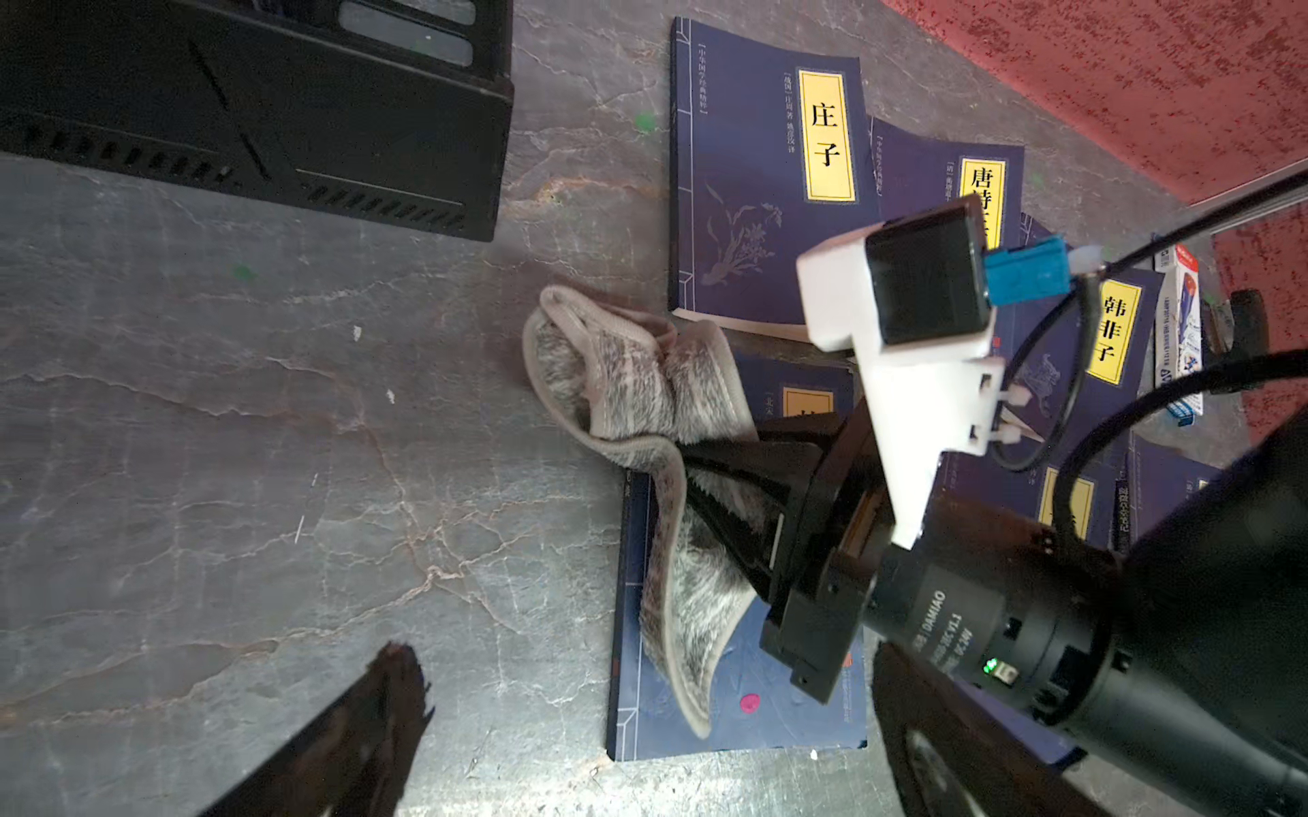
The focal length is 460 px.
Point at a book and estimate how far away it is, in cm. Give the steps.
Location: (770, 165)
Endpoints: (774, 335), (775, 47)
Size in pixels = √((775 - 774)² + (335 - 47)²) = 288 px
Actual size ≈ 18.7 cm
Depth = focal length · actual size / size in pixels = 460 · 18.7 / 288 = 29.9 cm
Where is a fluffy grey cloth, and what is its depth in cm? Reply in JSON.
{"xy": [642, 389], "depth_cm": 19.3}
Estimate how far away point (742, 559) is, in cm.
19.4
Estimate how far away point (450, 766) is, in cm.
18.2
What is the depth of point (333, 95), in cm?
14.4
